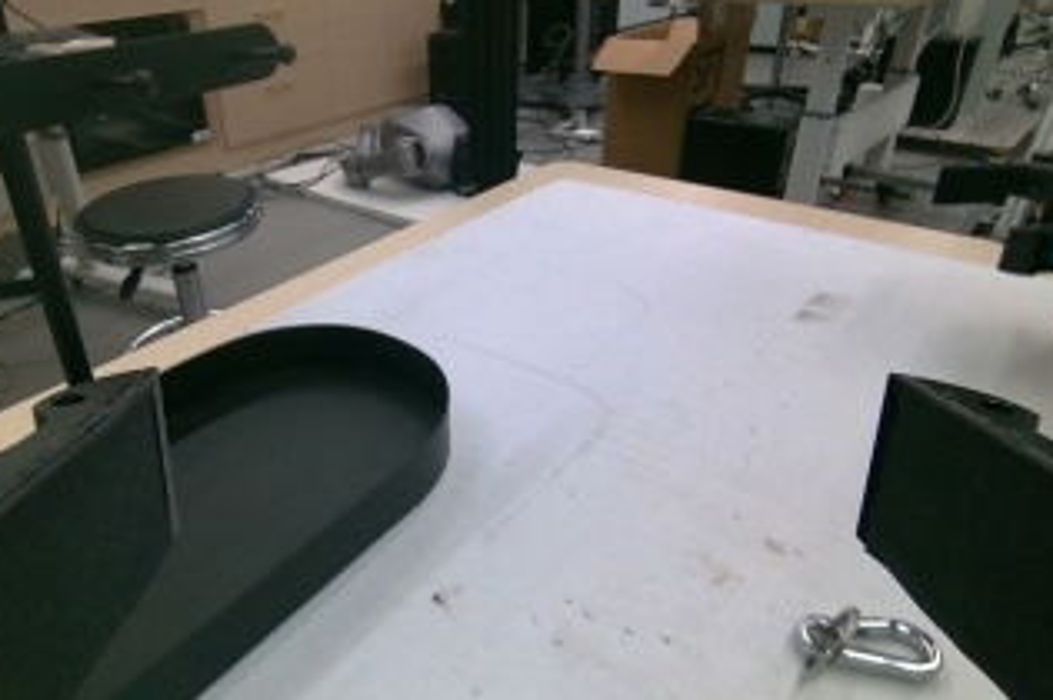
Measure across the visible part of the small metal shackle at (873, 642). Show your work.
Actual size ≈ 5.0 cm
Endpoints: (797, 634), (939, 649)
Apparent size = sqrt((939 - 797)^2 + (649 - 634)^2) = 143 px
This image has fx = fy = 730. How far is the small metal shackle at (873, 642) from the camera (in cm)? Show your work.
Depth = focal length * actual size / apparent size = 730 * 5.0 / 143 = 25.5 cm
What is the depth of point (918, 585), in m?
0.084
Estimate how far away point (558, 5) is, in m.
3.553
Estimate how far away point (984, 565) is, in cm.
7.5
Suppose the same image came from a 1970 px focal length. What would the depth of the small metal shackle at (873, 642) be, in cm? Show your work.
Depth = focal length * actual size / apparent size = 1970 * 5.0 / 143 = 68.9 cm
